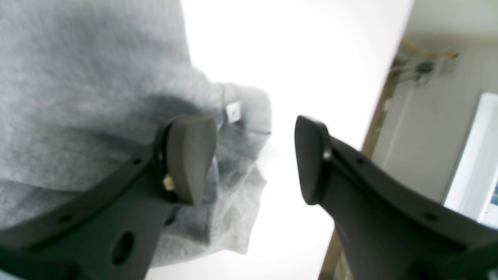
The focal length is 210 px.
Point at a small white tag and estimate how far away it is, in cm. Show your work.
Pixel: (233, 111)
Opposite edges: (232, 102), (236, 121)
Size in pixels = √((236 − 232)² + (121 − 102)²) = 19 px
Actual size ≈ 1.6 cm
Depth = focal length × actual size ÷ size in pixels = 210 × 1.6 ÷ 19 = 17.7 cm
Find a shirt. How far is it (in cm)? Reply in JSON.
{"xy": [77, 77], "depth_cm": 13.4}
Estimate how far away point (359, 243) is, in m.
0.07
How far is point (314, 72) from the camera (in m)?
0.22
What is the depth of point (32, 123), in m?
0.13
